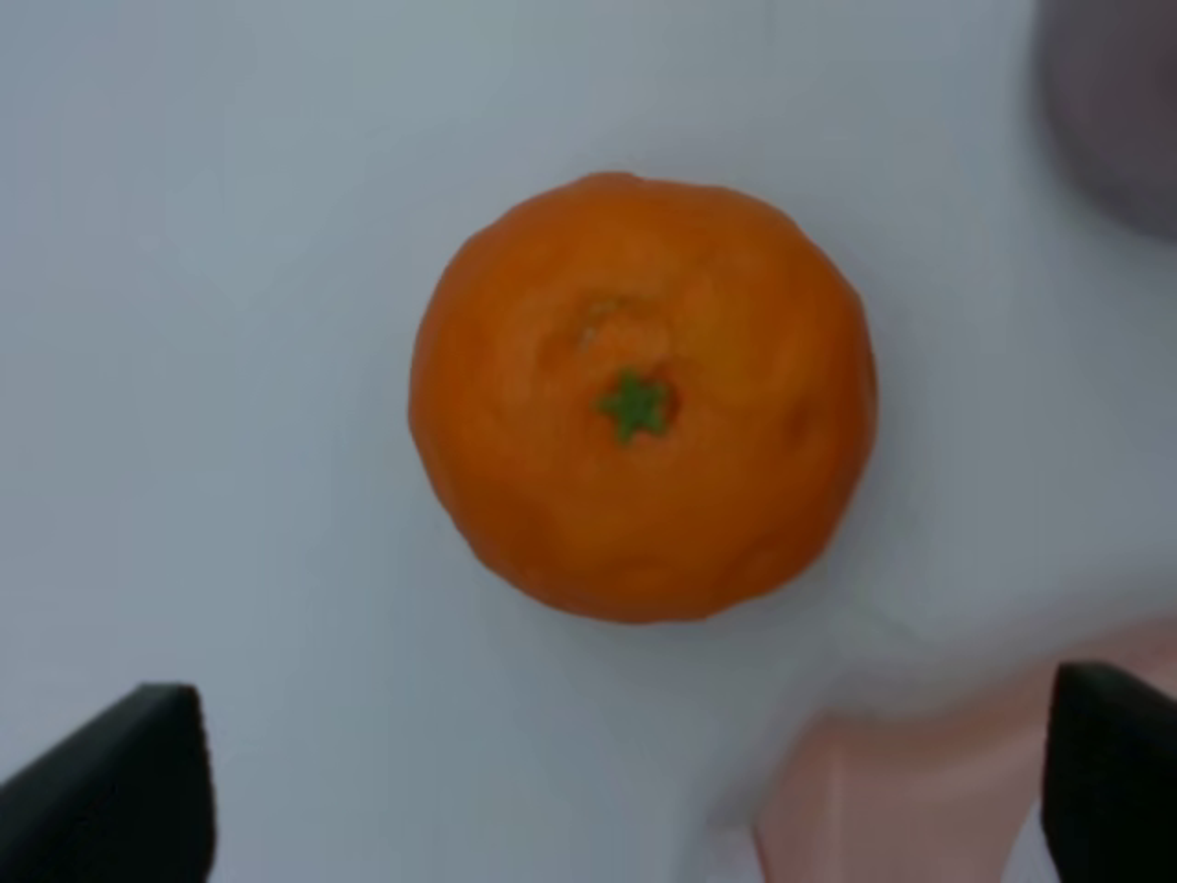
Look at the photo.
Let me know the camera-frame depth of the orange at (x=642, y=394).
Looks like 5.7 in.
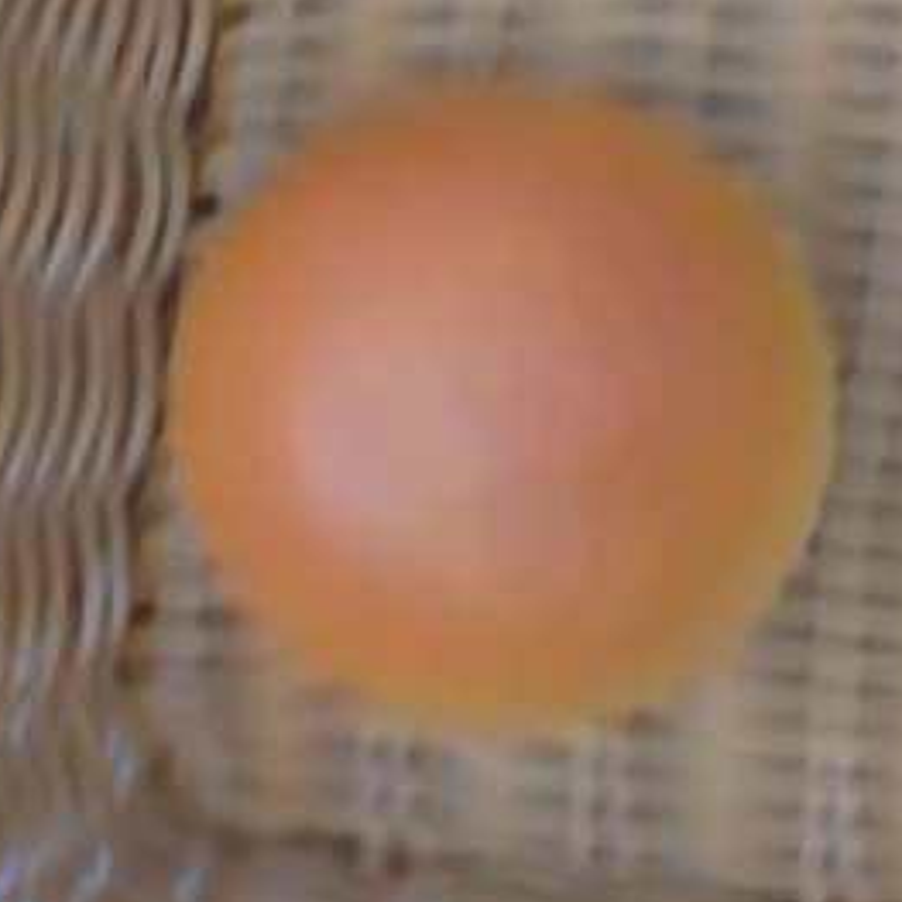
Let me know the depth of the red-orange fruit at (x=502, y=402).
Looks like 7.2 in.
